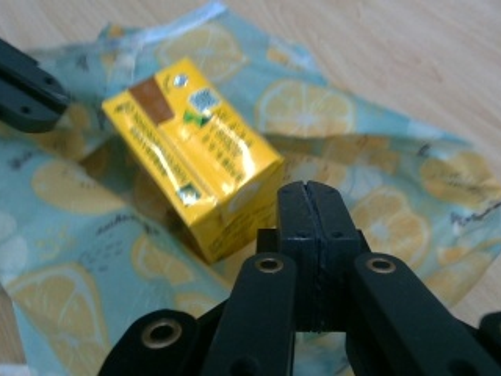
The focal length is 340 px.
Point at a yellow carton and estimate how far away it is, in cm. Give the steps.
Position in the image: (213, 166)
Endpoints: (159, 183), (244, 125)
Apparent size = √((244 − 159)² + (183 − 125)²) = 103 px
Physical size ≈ 3.6 cm
Distance = focal length × physical size / apparent size = 340 × 3.6 / 103 = 11.9 cm
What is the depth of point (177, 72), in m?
0.134
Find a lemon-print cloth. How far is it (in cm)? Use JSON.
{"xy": [58, 206], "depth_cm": 11.2}
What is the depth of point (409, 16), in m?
0.322
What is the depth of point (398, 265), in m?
0.071
